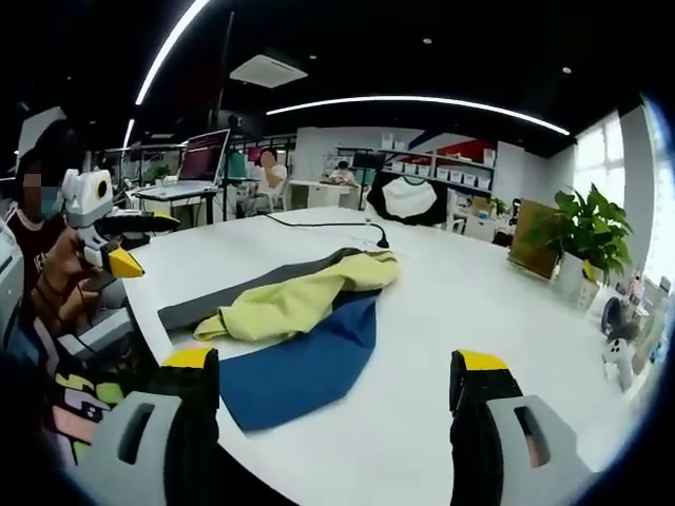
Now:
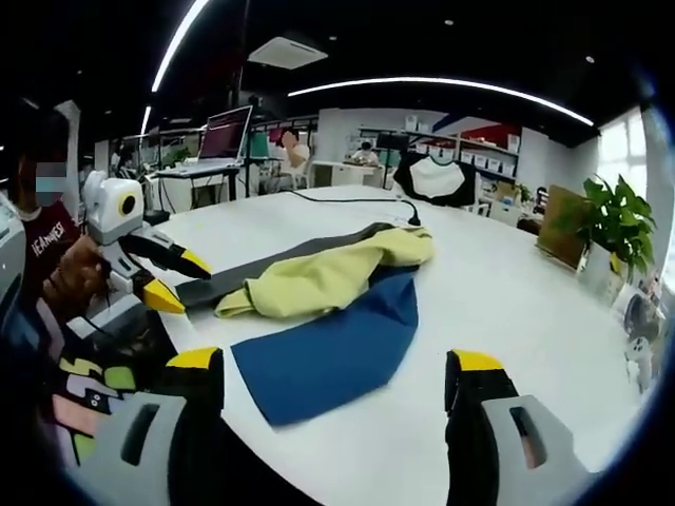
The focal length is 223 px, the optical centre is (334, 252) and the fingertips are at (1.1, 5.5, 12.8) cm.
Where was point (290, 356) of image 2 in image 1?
[259, 374]
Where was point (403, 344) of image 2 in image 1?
[360, 364]
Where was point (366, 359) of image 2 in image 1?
[326, 377]
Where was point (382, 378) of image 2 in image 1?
[339, 394]
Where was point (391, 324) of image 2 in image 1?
[350, 345]
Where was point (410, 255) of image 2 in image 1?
[371, 280]
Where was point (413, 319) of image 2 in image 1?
[371, 341]
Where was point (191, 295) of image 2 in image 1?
[171, 319]
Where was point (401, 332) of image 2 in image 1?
[359, 353]
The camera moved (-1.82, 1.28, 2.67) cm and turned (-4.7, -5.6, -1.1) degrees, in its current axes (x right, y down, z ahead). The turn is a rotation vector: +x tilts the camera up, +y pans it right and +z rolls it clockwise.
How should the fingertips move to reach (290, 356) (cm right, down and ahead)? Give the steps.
Match in image 1: (259, 374)
Lens distortion: too large to triangulate
Depth ≈ 17.2 cm
Right of the camera ≈ -3.7 cm
Down from the camera ≈ 8.8 cm
From the fingertips = (right, down, depth) - fingertips = (-3.7, 8.8, 17.2) - (1.1, 5.5, 12.8) = (-4.8, 3.3, 4.4) cm
Between the fingers? no
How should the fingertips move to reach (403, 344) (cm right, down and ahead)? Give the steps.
Match in image 1: (360, 364)
Lens distortion: too large to triangulate
Depth ≈ 18.7 cm
Right of the camera ≈ 6.4 cm
Down from the camera ≈ 8.5 cm
From the fingertips = (right, down, depth) - fingertips = (6.4, 8.5, 18.7) - (1.1, 5.5, 12.8) = (5.3, 3.0, 5.9) cm
Between the fingers? no
